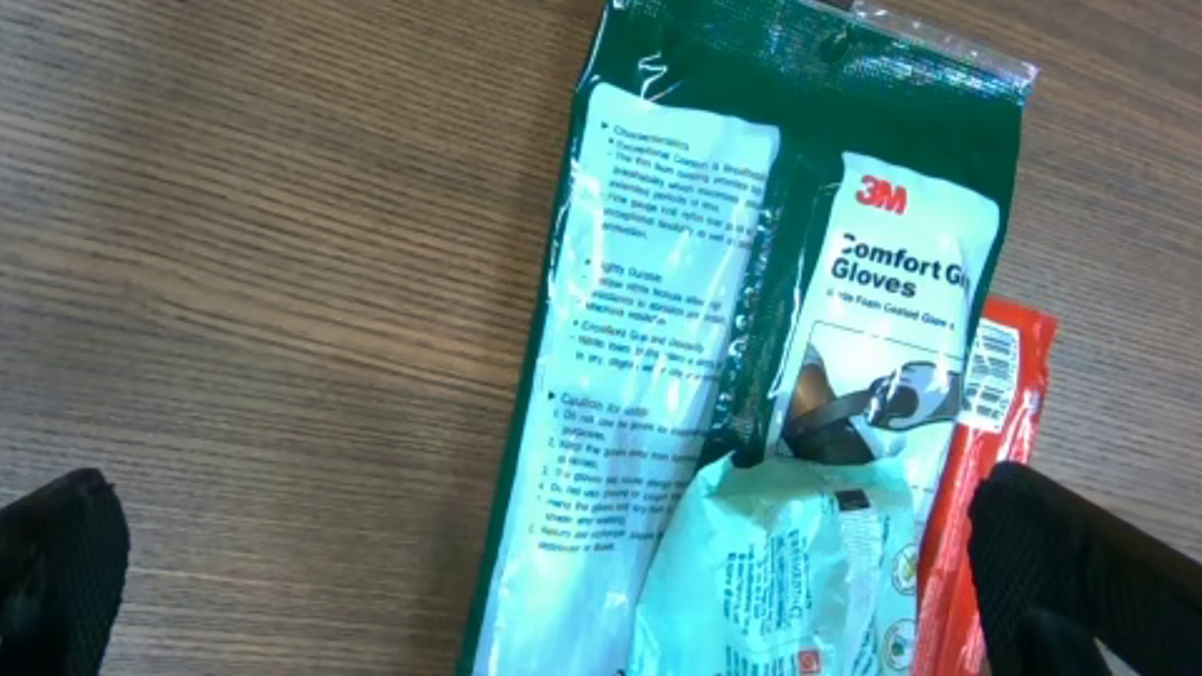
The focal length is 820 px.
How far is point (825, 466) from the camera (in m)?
0.212
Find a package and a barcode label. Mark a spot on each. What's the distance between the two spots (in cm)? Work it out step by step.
Package: at (790, 166), depth ≈ 21.2 cm
Barcode label: at (995, 346), depth ≈ 23.8 cm
Gap in the image plane ≈ 8.6 cm
Depth gap = 23.8 - 21.2 = 2.6 cm
Straight-line distance = sqrt(gap in the image plane^2 + depth gap^2) = sqrt(8.6^2 + 2.6^2) = 9.0 cm
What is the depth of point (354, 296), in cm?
19.8
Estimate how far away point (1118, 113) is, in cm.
25.9
